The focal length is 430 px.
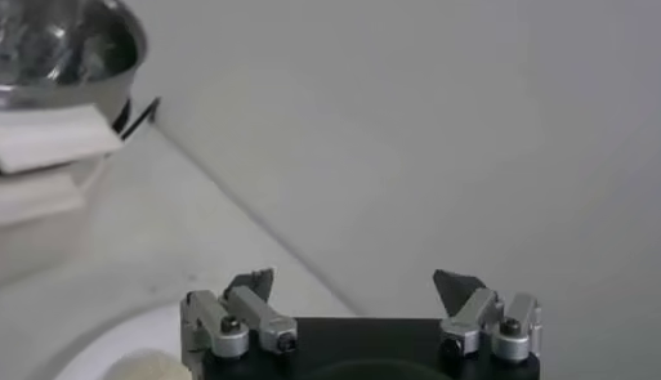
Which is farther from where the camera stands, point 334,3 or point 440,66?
point 334,3

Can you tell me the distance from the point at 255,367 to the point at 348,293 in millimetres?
444

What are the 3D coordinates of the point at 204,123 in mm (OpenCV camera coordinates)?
(-191, -101, 646)

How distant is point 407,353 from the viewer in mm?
150

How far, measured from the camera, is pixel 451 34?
17.15 inches

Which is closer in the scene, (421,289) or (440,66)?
(440,66)

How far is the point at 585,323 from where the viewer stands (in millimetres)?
440

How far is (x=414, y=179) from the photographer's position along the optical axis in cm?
49.6

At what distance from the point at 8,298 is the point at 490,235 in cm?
46.5

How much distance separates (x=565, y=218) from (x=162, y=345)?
40.3 centimetres

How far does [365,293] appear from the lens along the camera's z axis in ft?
1.88

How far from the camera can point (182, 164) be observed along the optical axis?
604 mm

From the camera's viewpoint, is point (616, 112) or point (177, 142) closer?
point (616, 112)

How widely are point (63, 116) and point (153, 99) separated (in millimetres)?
410

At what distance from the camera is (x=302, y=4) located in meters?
0.51

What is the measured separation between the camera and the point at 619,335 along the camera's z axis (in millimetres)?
427

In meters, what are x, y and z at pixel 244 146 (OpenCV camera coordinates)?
(-0.124, -0.063, 0.616)

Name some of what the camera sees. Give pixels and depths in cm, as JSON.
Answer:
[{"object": "steamer", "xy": [22, 44], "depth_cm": 39.6}]
